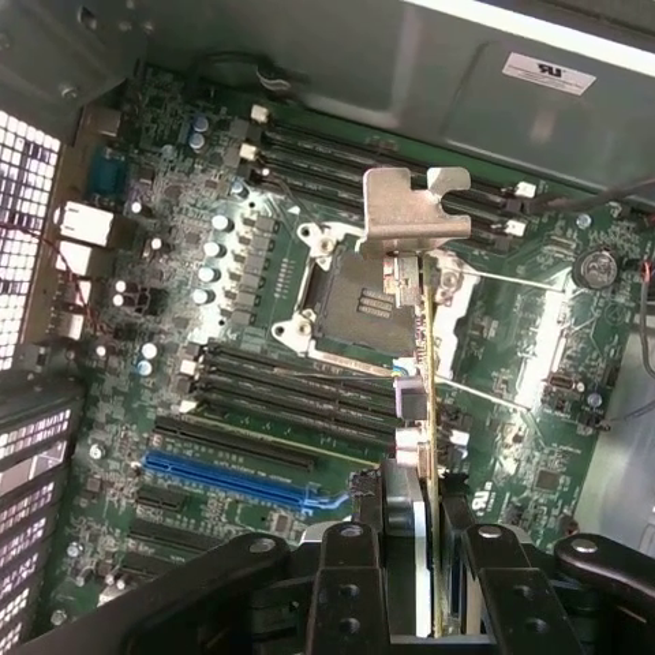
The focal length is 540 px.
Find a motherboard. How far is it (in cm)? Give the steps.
Location: (247, 344)
Edges: (81, 346), (588, 462)
Size in the image = sqrt((588 - 81)^2 + (462 - 346)^2) = 520 px
Actual size ≈ 29.1 cm
Distance from the camera = focal length * actual size / size in the image = 540 * 29.1 / 520 = 30.2 cm
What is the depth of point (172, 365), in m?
0.30
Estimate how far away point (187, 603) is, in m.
0.08
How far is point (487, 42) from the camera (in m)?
0.18
